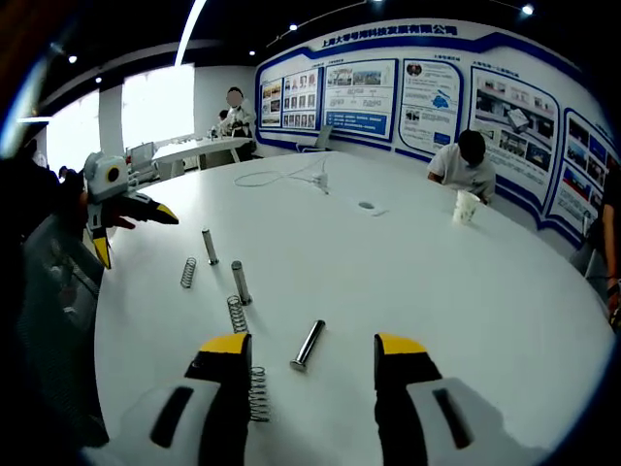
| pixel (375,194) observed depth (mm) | 568 |
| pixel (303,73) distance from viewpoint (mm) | 2576 |
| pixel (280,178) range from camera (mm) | 653 |
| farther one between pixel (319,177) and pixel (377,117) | pixel (377,117) |
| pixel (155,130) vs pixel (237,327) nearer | pixel (237,327) |
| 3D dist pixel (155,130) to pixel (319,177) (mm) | 4548 |
